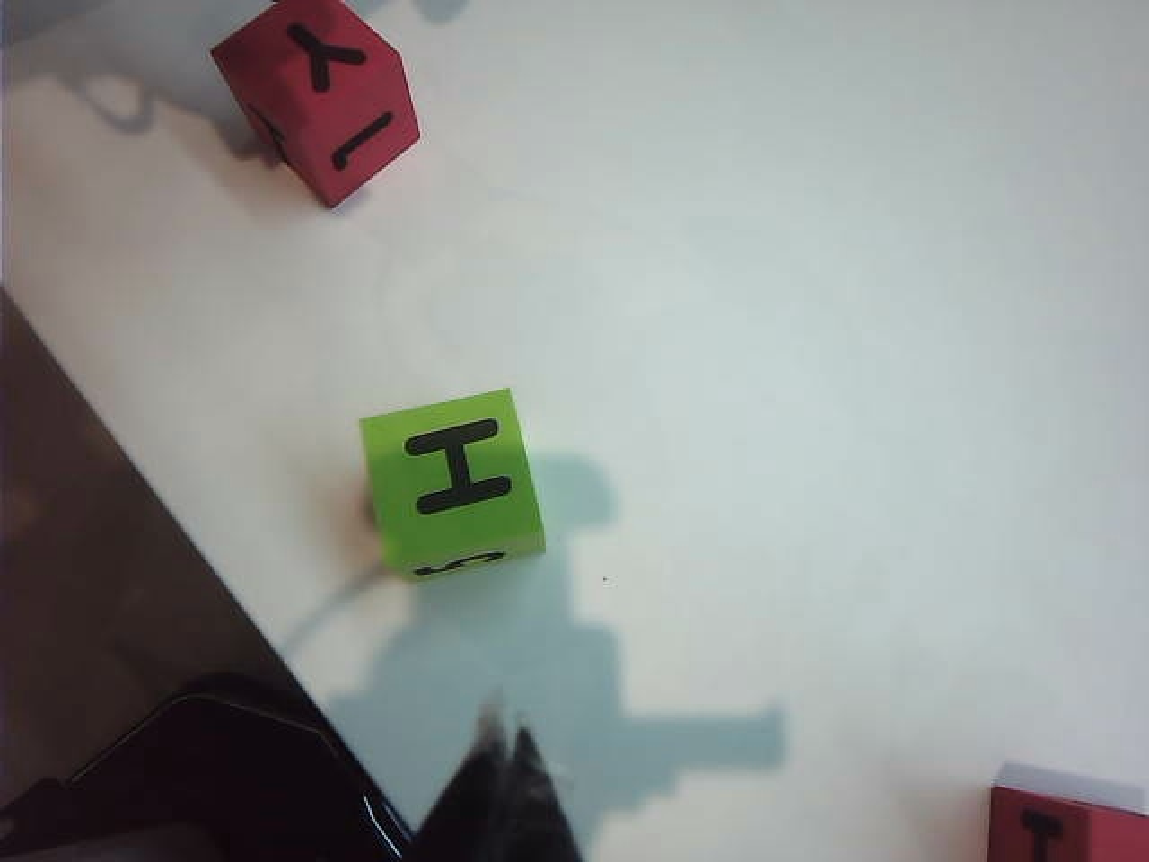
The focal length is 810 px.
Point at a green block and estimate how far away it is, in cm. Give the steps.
Pixel: (453, 492)
Edge pixels: (374, 503), (528, 471)
Span in the image = √((528 - 374)² + (503 - 471)²) = 157 px
Actual span ≈ 5.0 cm
Distance from the camera = focal length × actual span / span in the image = 810 × 5.0 / 157 = 25.8 cm
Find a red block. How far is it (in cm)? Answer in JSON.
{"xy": [316, 81], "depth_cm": 30.1}
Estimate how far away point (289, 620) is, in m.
0.29
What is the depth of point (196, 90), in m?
0.36
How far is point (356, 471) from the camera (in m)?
0.31
